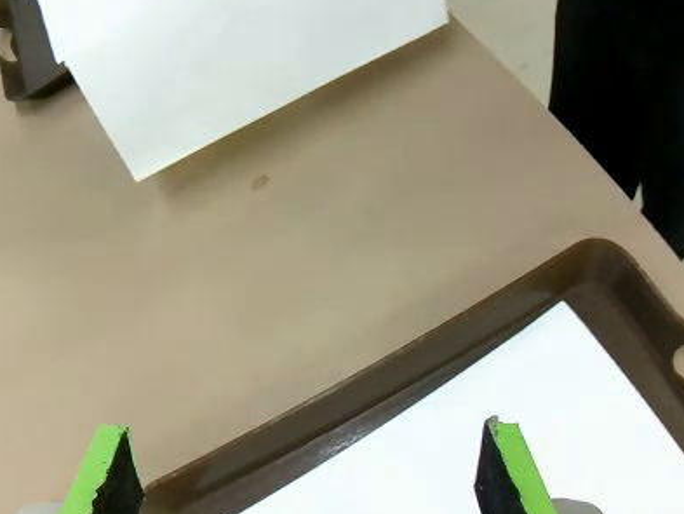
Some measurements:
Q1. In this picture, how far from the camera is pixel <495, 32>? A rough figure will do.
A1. 134 centimetres.

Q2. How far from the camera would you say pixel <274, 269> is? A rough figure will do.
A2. 43 centimetres.

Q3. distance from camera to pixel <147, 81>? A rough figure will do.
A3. 35 centimetres.

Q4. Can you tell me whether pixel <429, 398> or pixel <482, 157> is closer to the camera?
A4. Pixel <429, 398>.

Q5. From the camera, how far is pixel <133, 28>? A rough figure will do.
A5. 33 centimetres.

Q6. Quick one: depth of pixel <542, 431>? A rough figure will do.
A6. 35 centimetres.

